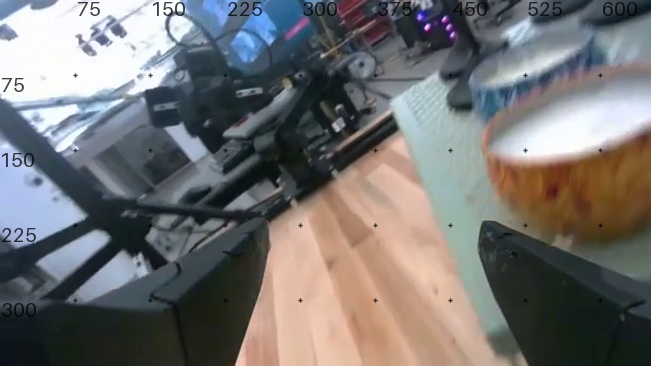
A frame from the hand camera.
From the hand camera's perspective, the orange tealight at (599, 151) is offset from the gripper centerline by 28mm up.
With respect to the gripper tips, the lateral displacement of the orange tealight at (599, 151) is 60mm right.
